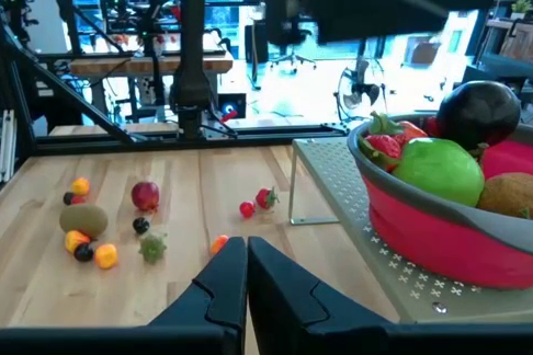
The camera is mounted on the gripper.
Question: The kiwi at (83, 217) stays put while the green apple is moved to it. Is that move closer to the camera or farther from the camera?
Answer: Farther

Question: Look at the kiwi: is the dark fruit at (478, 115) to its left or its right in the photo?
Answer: Right

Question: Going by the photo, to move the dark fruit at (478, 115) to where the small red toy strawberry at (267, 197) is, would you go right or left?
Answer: Left

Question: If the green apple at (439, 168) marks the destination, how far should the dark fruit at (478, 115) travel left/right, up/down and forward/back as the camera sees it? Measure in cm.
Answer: Left by 4.1 centimetres; down by 4.2 centimetres; back by 1.6 centimetres

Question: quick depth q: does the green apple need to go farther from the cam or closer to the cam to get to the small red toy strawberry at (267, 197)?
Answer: Farther

